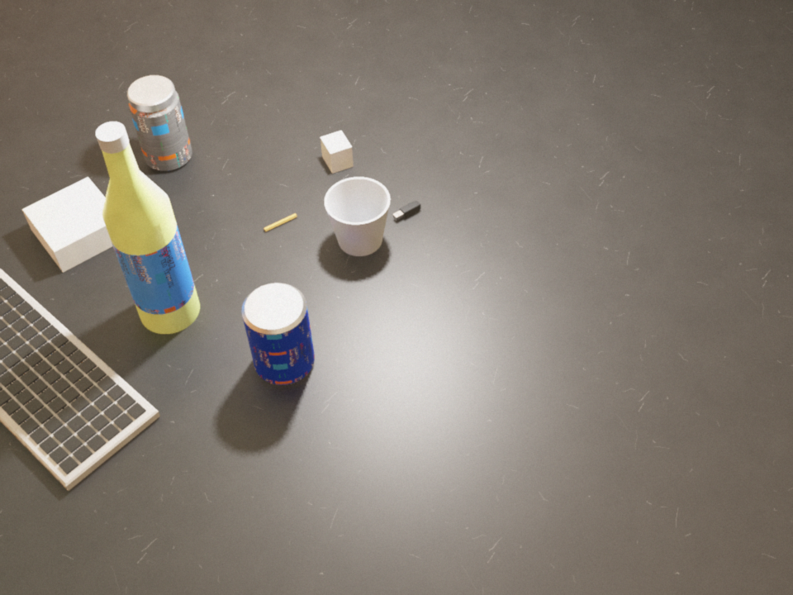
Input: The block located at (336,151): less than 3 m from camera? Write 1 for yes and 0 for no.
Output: 1
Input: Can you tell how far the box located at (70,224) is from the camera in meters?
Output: Approximately 1.27 m
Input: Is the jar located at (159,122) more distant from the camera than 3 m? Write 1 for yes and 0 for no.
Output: 0
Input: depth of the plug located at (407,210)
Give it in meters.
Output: Approximately 1.32 m
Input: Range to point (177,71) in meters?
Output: Approximately 1.54 m
